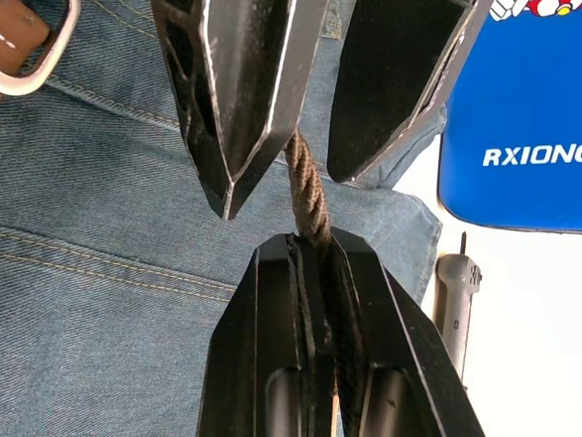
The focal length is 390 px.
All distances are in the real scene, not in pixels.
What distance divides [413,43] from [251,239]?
0.525 feet

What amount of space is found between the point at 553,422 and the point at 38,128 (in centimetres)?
60.0

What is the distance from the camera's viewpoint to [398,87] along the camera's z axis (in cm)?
8.6

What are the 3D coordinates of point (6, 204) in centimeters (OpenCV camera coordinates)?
(-9.9, -0.5, 13.2)

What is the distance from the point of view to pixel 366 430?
65mm

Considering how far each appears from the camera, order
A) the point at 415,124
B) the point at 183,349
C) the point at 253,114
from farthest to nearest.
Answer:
the point at 183,349
the point at 415,124
the point at 253,114

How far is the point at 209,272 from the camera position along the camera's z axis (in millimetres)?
204

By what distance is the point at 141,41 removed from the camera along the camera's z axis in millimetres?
163

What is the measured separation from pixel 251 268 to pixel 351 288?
0.061 ft

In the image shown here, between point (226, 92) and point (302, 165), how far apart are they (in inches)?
1.48

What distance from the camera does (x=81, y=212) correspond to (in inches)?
5.96

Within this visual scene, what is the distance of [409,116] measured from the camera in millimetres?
85

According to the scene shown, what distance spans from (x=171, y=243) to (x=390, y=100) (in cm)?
13.0

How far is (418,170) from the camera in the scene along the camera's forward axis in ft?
1.420

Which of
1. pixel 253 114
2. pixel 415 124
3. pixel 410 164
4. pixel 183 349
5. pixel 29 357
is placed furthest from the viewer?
pixel 410 164

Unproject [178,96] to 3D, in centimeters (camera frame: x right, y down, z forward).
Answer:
(-1.9, -2.1, 6.6)

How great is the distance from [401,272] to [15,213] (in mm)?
338

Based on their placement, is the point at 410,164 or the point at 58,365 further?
the point at 410,164

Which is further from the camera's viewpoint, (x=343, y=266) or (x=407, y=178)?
(x=407, y=178)

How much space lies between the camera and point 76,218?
0.493ft

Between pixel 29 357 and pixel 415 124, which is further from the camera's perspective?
pixel 29 357

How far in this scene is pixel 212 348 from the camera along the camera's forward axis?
6.2 cm

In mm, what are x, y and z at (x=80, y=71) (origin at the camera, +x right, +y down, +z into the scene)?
(-80, -56, 144)
